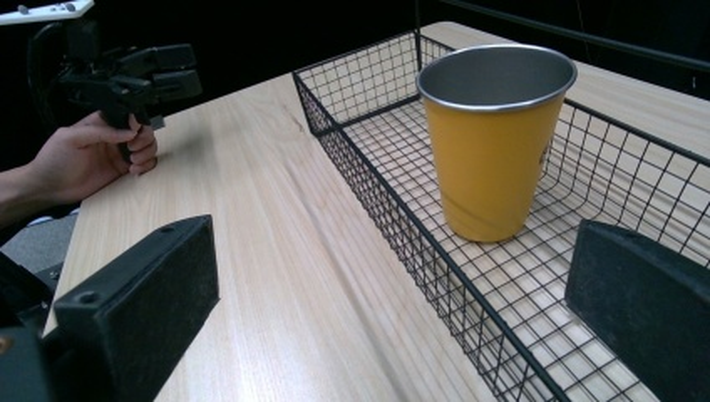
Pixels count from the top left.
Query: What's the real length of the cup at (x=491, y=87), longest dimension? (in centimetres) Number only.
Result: 12.2
